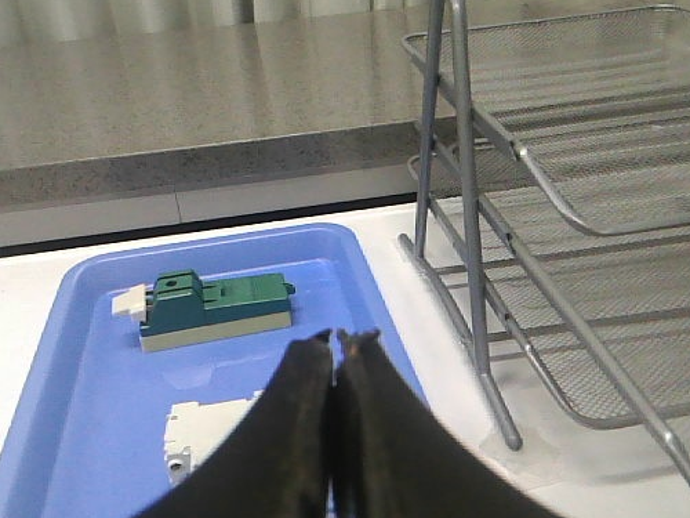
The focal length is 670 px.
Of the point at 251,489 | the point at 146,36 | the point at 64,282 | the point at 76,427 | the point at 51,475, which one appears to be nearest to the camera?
the point at 251,489

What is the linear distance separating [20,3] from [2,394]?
87.6cm

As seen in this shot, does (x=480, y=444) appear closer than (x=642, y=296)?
Yes

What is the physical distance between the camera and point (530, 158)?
0.361 metres

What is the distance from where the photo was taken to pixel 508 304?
54.9 centimetres

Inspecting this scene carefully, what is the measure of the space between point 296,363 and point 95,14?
1.201 m

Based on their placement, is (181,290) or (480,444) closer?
(480,444)

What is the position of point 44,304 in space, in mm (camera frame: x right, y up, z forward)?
(-275, -41, 620)

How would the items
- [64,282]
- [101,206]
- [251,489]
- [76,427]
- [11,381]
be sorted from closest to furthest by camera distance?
1. [251,489]
2. [76,427]
3. [11,381]
4. [64,282]
5. [101,206]

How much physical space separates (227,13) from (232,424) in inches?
36.07

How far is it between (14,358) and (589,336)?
0.451 meters

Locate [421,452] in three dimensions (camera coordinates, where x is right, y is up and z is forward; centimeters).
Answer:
(0.8, -2.1, 7.7)

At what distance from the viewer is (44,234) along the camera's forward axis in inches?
28.12

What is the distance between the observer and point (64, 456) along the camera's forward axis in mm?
450

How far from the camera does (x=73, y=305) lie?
574 mm

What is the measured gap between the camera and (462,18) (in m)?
0.414

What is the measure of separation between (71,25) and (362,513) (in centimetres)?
121.8

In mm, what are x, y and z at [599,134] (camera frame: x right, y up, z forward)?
(179, 88, 479)

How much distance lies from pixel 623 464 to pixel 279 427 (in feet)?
1.312

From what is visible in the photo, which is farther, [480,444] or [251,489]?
[480,444]

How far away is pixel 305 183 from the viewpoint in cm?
73.1

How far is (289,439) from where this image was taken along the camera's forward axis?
0.267 ft

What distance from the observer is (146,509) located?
6.7 cm
